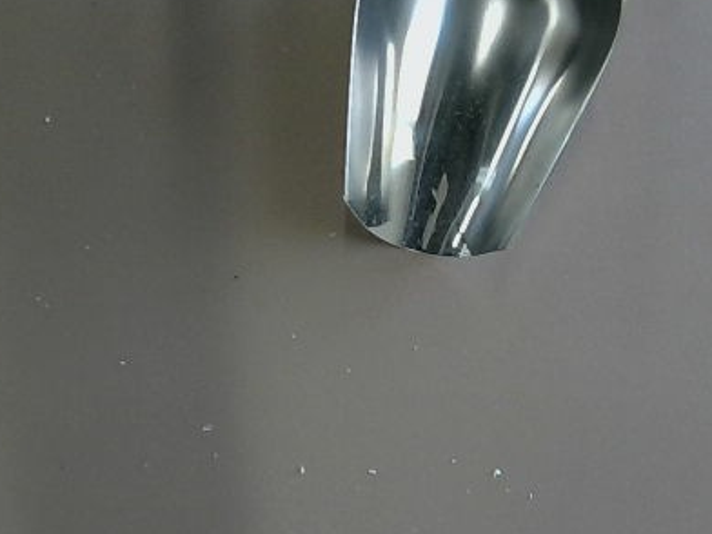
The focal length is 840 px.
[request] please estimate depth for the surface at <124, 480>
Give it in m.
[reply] 0.351 m
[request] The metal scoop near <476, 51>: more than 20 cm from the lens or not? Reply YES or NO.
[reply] YES
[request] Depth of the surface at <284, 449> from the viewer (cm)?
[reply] 35.0 cm
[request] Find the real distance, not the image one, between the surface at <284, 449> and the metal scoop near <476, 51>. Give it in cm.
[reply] 17.7 cm
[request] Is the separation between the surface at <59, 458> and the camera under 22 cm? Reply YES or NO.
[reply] NO
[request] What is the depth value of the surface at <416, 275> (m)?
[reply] 0.345 m
